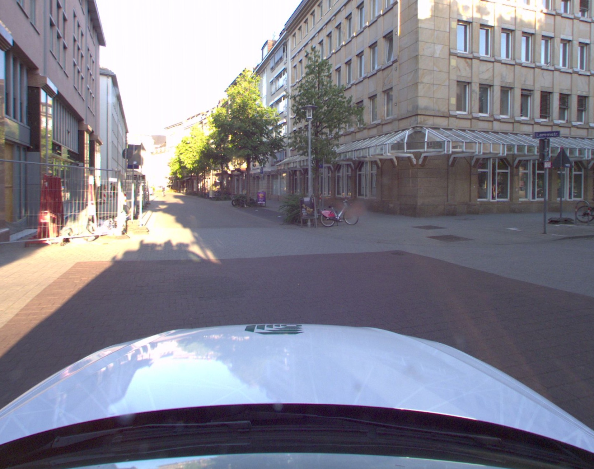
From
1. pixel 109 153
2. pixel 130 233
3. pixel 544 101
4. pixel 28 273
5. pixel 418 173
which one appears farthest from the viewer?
pixel 109 153

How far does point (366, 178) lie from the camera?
21268 millimetres

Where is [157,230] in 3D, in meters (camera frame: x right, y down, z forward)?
(-5.01, -0.15, 12.14)

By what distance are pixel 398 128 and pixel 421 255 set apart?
37.7 feet

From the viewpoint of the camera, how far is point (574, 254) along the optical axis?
8749mm

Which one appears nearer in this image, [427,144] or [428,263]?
[428,263]

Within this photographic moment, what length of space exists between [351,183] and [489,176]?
7.62 metres

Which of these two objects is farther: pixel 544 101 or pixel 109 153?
pixel 109 153

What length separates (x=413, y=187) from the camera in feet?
57.2

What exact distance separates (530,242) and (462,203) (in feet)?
26.3

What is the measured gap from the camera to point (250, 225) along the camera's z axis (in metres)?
14.9

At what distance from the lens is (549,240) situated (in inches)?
431

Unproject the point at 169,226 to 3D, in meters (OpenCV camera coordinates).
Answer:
(-5.10, -0.33, 13.56)

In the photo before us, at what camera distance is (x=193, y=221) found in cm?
1556

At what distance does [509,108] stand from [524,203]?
518 centimetres

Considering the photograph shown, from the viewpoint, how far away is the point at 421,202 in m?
17.3

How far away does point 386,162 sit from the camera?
19.3 metres

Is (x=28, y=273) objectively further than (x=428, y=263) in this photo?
No

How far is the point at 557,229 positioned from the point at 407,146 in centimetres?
720

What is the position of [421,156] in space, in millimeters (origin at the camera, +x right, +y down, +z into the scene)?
(5865, -3709, 16868)

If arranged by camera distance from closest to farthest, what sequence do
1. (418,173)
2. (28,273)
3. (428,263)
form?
(28,273), (428,263), (418,173)

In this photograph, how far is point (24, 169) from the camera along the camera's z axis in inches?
451

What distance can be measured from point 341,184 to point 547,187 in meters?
11.6
